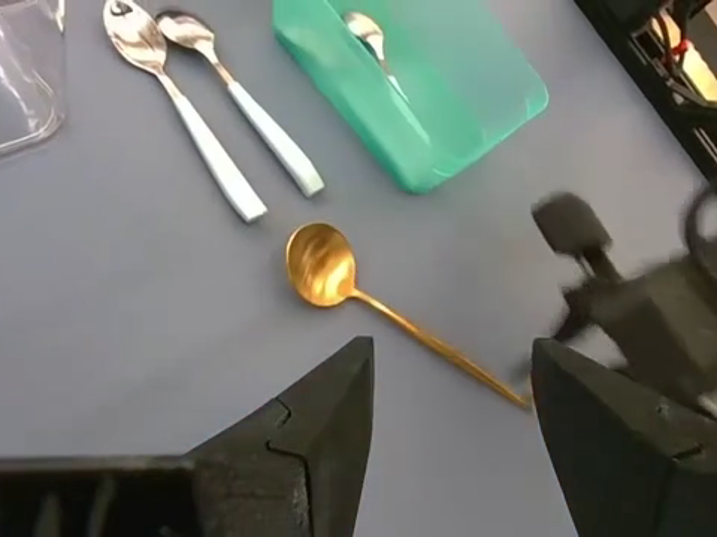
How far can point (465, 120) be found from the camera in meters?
0.397

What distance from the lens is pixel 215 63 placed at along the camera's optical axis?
321 millimetres

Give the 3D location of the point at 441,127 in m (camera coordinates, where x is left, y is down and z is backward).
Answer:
(-0.067, -0.113, -0.385)

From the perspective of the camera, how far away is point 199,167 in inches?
11.91

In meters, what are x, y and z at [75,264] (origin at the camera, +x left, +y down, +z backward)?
(0.143, -0.002, -0.262)

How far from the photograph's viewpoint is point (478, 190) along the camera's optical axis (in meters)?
0.383

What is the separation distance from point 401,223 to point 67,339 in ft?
0.680

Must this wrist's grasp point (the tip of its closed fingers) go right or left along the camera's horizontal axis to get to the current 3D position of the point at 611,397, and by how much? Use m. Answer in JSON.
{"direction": "right", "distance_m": 0.017}

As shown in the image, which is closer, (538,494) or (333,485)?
(333,485)

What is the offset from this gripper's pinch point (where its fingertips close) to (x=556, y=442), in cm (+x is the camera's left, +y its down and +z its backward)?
(-1.5, 1.3, 2.0)

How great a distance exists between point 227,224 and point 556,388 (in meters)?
0.245

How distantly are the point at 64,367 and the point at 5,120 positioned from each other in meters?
0.135

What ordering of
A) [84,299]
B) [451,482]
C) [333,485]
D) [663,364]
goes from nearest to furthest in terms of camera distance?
[333,485] → [663,364] → [84,299] → [451,482]

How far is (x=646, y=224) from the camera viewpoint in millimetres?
457

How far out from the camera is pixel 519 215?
39.2 centimetres

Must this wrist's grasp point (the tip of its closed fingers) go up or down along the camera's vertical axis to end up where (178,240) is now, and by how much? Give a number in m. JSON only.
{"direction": "up", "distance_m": 0.036}

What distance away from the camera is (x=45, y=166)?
272mm

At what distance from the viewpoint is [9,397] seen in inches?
9.28

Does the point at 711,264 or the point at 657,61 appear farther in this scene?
the point at 657,61

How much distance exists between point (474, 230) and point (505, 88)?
114 mm

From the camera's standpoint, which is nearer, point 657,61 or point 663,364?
point 663,364

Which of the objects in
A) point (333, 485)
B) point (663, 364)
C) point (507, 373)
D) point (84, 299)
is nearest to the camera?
point (333, 485)

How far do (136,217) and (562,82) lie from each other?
16.33 inches

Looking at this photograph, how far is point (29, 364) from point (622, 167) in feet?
1.651

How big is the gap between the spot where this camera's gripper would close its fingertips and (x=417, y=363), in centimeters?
21.3

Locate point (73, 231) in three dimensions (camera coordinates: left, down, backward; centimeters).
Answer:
(14.6, -1.9, -26.7)

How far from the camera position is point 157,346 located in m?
0.264
